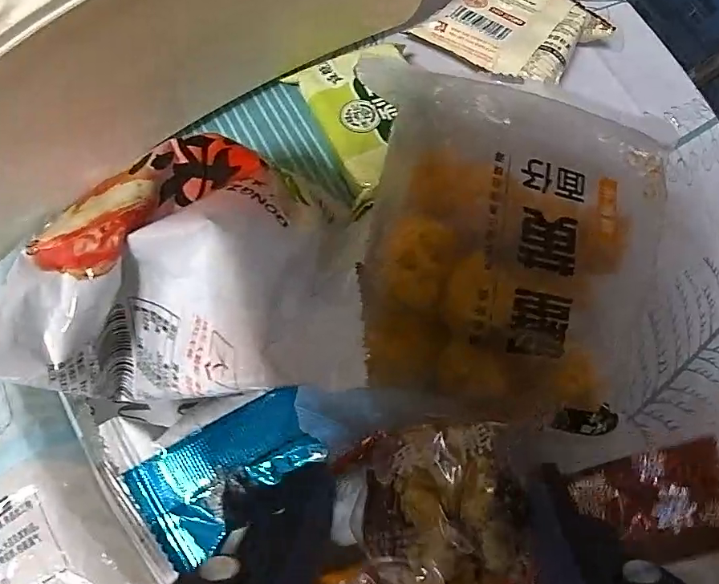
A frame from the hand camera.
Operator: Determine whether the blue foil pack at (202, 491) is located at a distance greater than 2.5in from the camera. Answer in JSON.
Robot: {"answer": true}
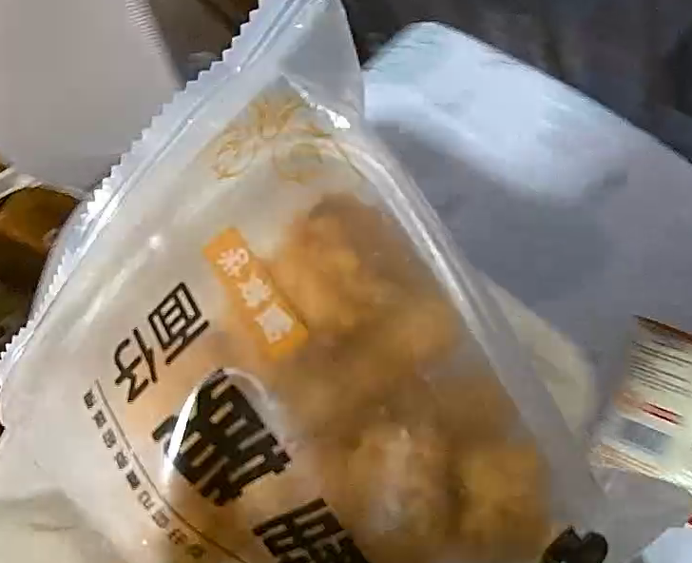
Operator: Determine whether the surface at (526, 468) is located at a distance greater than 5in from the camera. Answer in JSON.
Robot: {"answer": false}
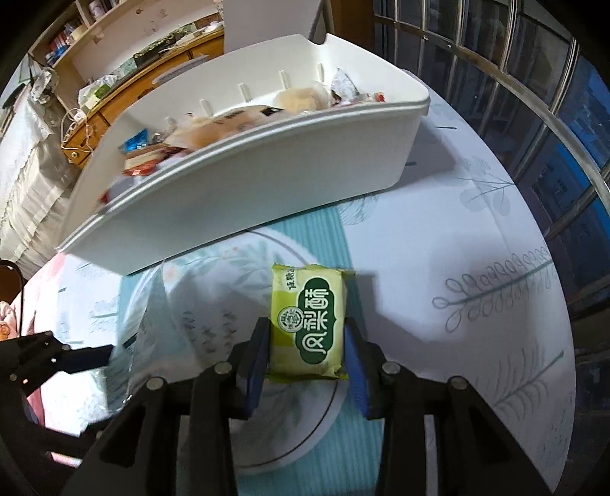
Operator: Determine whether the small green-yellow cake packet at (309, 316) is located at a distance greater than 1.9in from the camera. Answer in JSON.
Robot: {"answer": true}
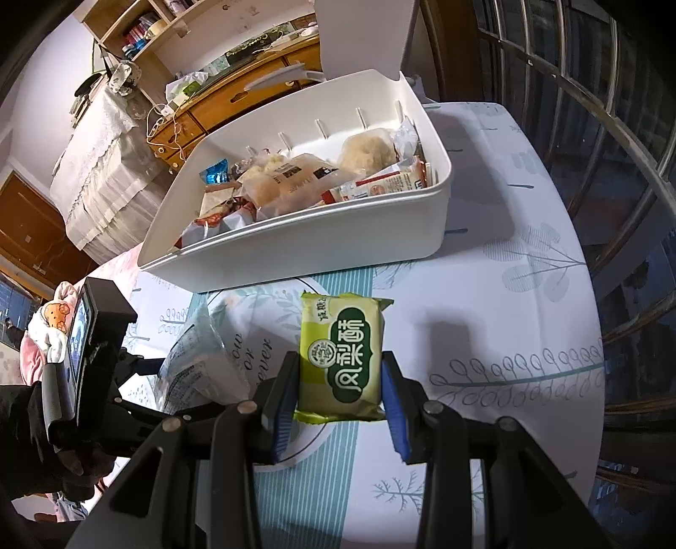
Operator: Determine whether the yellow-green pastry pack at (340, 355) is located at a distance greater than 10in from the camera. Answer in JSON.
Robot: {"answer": false}
